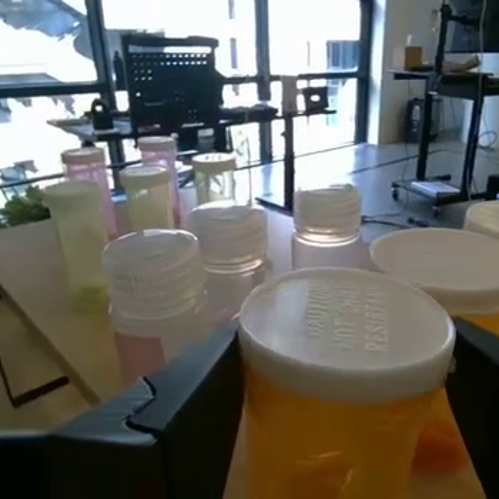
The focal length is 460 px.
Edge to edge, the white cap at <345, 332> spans 1.6 inches.
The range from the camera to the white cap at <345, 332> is 3.5 inches.
